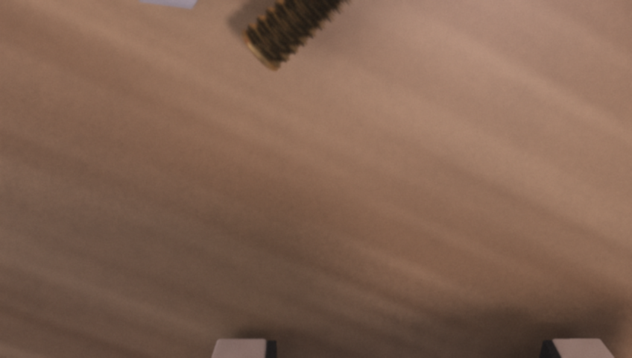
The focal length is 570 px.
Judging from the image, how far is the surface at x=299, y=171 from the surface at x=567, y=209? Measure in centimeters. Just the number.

3.8

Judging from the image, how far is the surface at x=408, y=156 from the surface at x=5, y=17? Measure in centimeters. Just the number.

5.2

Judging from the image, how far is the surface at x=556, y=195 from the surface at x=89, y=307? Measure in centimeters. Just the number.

7.0

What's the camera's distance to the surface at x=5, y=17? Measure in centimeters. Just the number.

6.7

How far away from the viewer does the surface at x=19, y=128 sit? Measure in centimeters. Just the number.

7.3

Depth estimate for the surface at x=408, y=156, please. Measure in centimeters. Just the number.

7.6

